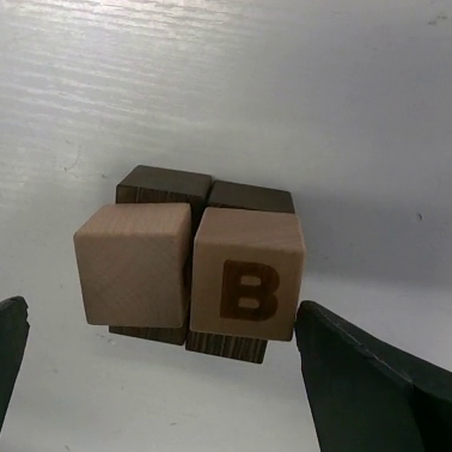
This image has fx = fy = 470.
**Is a leftward sweep from the image centre the one that risks meeting the plain light tan block located at 132,249?**
yes

**If the plain light tan block located at 132,249 were pushed sideways toward the image's nearest edge, would it go left or right?**
left

**If only the left half of the picture were kept, would the dark brown block located at 150,184 be cropped out?**
no

